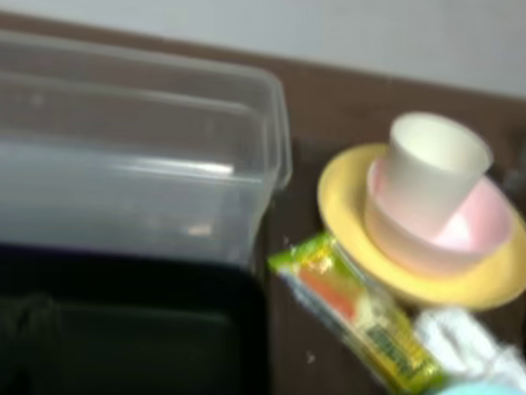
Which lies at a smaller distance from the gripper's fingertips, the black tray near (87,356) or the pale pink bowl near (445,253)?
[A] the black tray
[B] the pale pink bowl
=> A
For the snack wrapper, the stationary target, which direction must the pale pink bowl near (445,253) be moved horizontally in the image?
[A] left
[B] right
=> A
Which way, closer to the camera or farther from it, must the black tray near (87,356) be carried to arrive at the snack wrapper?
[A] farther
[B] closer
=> A
